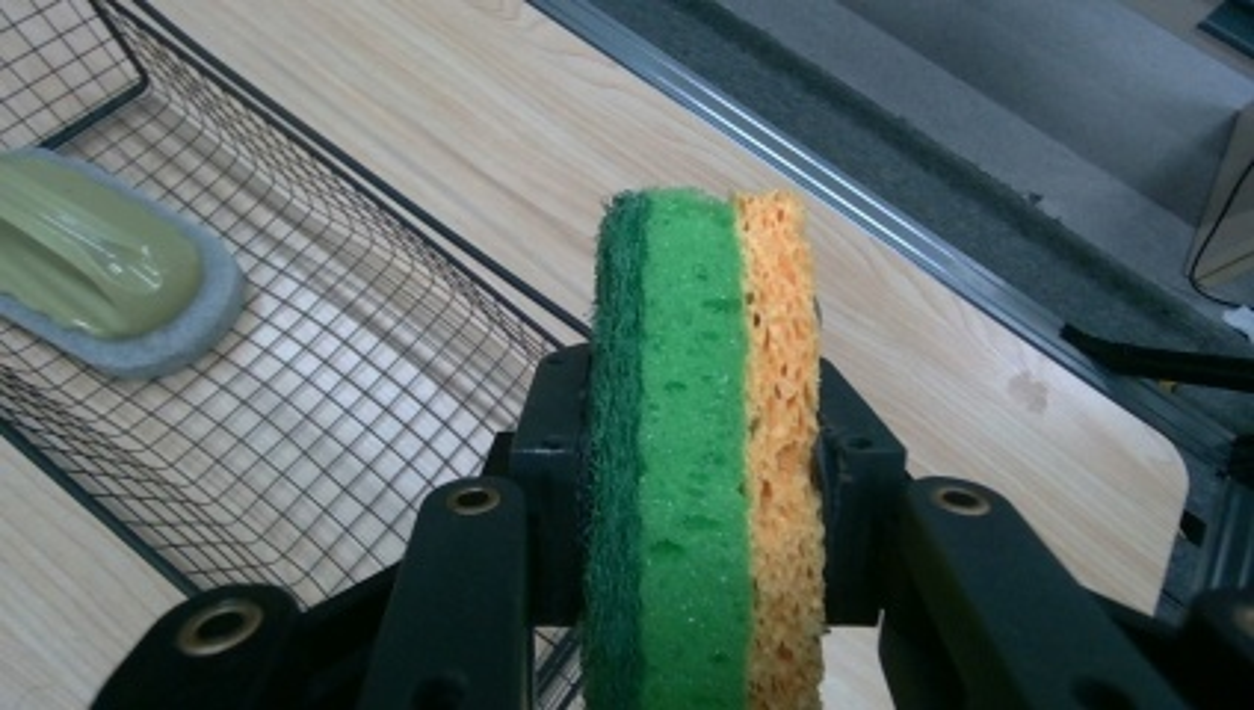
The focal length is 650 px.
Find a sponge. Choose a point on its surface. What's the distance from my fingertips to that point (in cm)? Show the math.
Where the fingertips would meet: pixel (676, 392), depth ≈ 11.2 cm
Sponge: pixel (119, 273), depth ≈ 27.1 cm
Forward = object depth − fingertip depth = 27.1 − 11.2 = 15.9 cm
Right of the fingertips ≈ -22.4 cm
Down from the fingertips ≈ -4.1 cm
Straight-line distance = √(forward² + right² + down²) = √(15.9² + (-22.4)² + (-4.1)²) = 27.8 cm
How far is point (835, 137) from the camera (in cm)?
124.6
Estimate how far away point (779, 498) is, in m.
0.07
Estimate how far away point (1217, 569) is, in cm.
102.4
